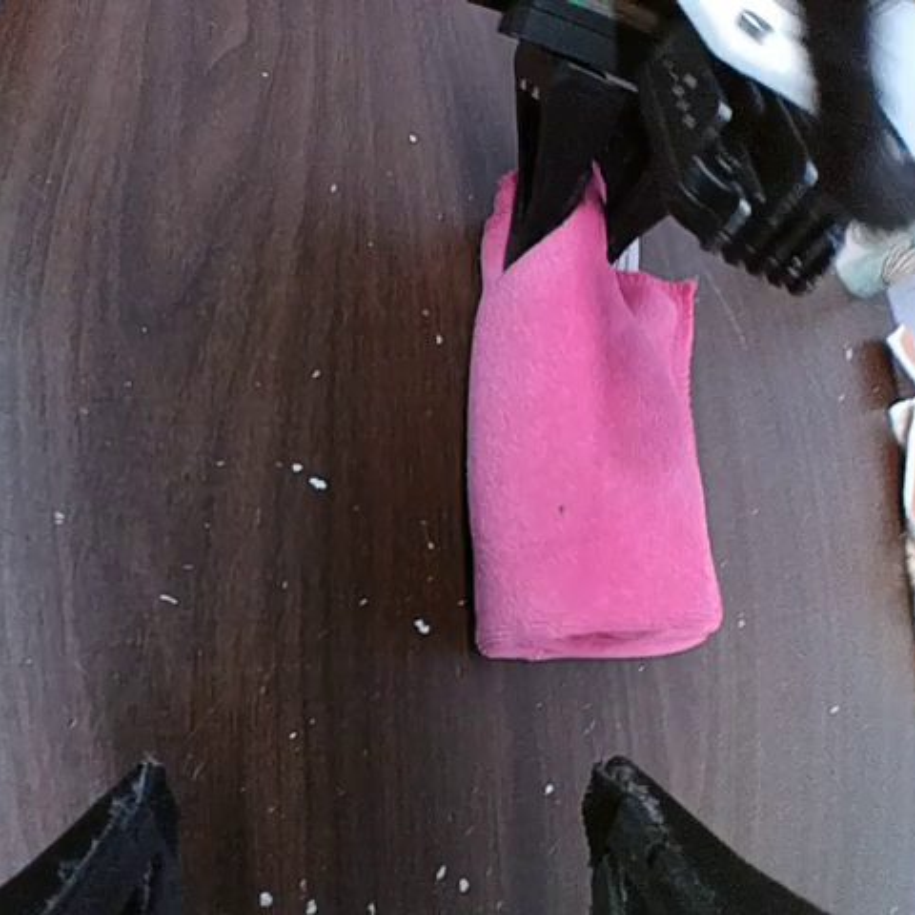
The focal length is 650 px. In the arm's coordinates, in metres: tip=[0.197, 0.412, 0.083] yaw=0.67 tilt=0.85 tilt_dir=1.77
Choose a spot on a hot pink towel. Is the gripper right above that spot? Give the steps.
Hot pink towel: pixel (586, 487)
Where the gripper would land: (261, 748)
Offset right in the picture ≈ 0.062 m
Offset up in the picture ≈ 0.061 m
Picture right, in the arm's axes = (cos(yaw), sin(yaw)) = (cos(0.67), sin(0.67)) = (0.784, 0.621)
Picture up, in the arm's axes = (-sin(yaw), cos(yaw)) = (-0.621, 0.784)
Move = offset right * picture right + offset up * picture up = 0.062 * (0.784, 0.621) + 0.061 * (-0.621, 0.784) = (0.011, 0.086) m
Target = tip + move = (0.197, 0.412) + (0.011, 0.086) = (0.208, 0.498) m
Distance to move = sqrt(0.011^2 + 0.086^2) = 0.087 m
Lined up (within 0.02 m)? 0.087 >= 0.02, so no
